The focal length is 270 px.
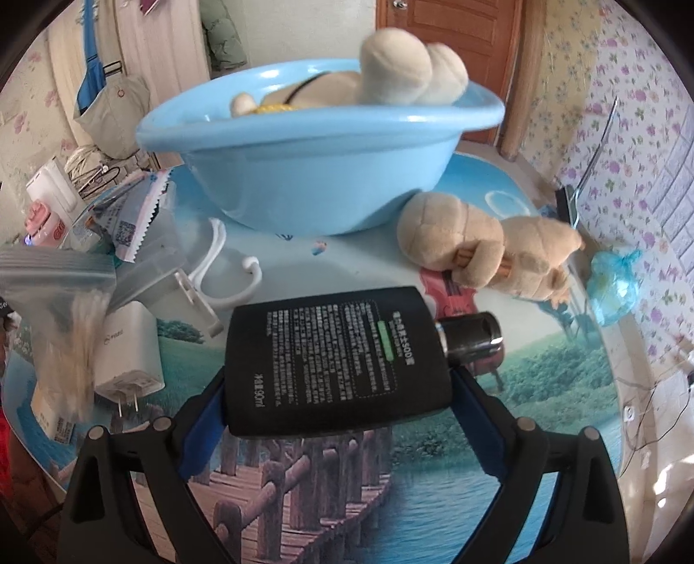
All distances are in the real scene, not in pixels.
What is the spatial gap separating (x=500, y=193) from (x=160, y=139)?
0.858 feet

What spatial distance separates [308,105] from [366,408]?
0.116 m

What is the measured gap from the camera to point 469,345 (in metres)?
0.100

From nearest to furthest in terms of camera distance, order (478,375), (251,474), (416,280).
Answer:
(251,474), (478,375), (416,280)

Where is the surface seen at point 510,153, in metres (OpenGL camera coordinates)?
(1.081, 0.900, -1.300)

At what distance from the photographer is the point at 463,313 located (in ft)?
0.445

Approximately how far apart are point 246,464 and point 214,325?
0.218 ft

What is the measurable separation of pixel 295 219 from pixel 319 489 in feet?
0.434

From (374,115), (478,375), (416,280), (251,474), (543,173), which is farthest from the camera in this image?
(543,173)

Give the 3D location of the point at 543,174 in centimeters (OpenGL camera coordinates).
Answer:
(117.6, 69.5, -112.2)

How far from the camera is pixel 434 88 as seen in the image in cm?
7.2

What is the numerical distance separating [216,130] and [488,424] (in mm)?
130

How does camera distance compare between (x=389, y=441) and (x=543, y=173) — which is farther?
(x=543, y=173)

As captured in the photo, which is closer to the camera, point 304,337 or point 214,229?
point 304,337

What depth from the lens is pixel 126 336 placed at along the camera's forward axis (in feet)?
0.324

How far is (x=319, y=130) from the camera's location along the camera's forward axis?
0.224ft

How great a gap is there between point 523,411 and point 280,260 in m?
0.162

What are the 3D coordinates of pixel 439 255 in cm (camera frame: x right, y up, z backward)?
(4.8, 1.9, -12.5)

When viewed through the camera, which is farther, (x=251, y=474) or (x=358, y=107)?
(x=251, y=474)

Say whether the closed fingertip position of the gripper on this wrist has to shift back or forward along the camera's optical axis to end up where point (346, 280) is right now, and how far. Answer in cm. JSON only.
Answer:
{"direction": "forward", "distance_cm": 2.0}

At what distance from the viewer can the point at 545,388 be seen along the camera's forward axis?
107 mm

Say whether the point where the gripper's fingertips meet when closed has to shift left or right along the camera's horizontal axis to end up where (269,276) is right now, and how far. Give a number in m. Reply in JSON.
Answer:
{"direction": "left", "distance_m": 0.044}

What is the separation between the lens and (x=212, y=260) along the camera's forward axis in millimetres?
153

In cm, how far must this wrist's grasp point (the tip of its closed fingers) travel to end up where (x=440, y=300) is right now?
6.3

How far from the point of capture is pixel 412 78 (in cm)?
6.1

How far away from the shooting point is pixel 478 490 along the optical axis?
8.2 cm

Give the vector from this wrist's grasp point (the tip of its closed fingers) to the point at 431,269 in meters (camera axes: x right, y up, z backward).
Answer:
(0.047, 0.049, -0.010)
